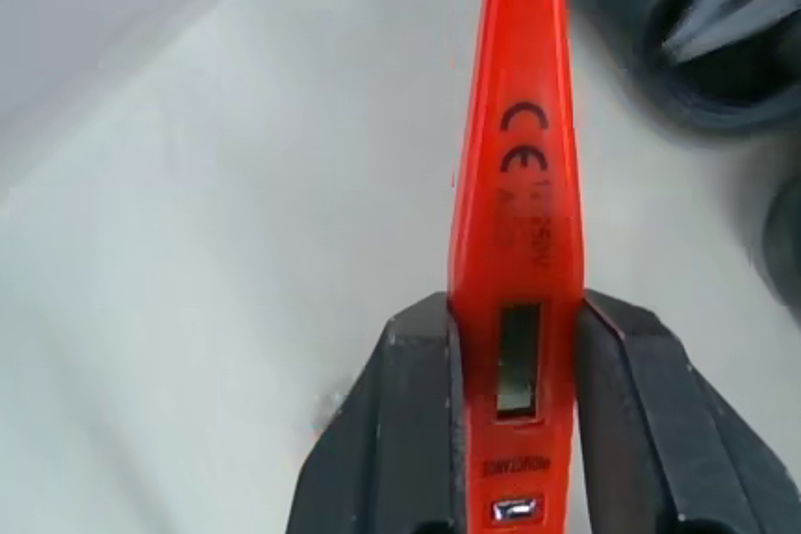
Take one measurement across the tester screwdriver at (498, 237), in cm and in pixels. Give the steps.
Physical size ≈ 1.6 cm
Opposite edges: (451, 237), (581, 237)
Apparent size = 581 − 451 = 130 px
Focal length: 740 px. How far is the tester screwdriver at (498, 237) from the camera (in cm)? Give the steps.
Distance from the camera = focal length × physical size / apparent size = 740 × 1.6 / 130 = 9.1 cm
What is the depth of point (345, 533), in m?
0.062
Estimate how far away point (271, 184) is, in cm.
22.2
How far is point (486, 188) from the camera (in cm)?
8.7
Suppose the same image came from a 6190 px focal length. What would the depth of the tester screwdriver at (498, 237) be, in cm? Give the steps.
Distance from the camera = focal length × physical size / apparent size = 6190 × 1.6 / 130 = 76.2 cm
